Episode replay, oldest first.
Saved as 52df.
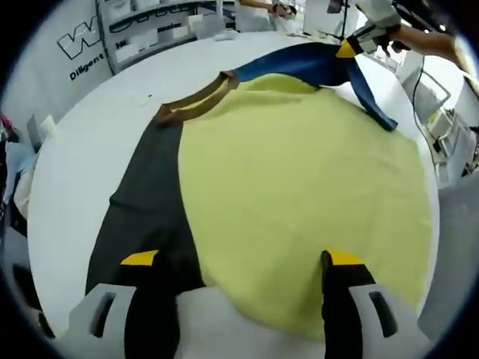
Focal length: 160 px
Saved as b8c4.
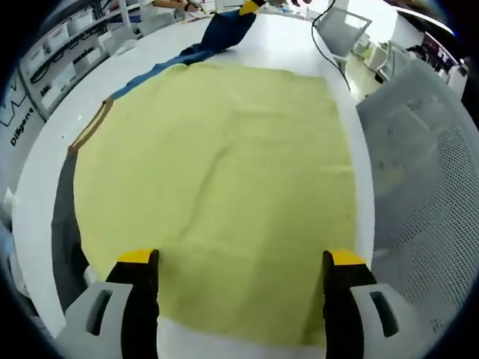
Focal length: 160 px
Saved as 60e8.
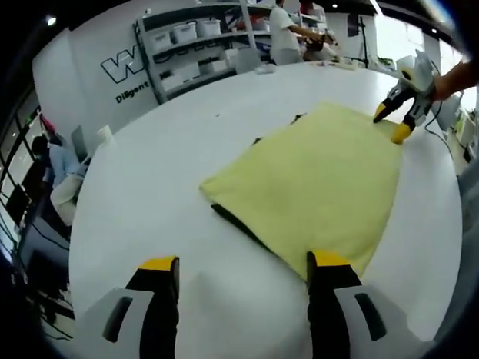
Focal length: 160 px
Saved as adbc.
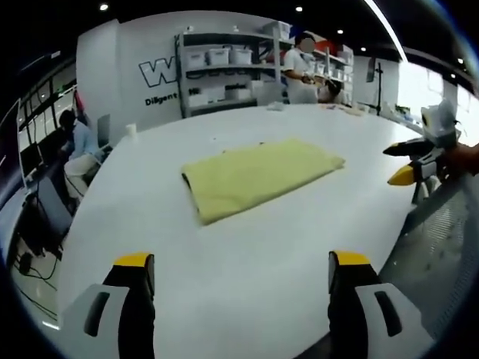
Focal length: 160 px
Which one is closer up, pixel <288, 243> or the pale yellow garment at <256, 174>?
pixel <288, 243>
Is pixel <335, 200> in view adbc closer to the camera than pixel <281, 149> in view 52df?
no
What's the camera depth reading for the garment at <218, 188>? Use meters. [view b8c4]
0.139 m
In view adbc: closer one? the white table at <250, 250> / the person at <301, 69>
the white table
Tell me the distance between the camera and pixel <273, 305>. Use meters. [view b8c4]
0.094 m
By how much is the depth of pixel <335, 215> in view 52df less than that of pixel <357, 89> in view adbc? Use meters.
3.168 m
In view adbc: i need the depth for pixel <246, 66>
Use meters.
1.949 m
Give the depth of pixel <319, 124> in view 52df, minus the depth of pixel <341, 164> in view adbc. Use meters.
-0.157 m
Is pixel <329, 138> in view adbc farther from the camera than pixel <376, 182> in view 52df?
yes
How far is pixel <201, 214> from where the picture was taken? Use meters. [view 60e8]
0.186 m
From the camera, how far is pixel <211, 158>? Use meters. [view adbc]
0.421 m
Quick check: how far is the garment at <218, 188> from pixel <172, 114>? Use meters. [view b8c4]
0.122 m
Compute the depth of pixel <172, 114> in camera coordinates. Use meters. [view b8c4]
0.185 m
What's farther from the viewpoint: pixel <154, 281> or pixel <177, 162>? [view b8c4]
pixel <177, 162>
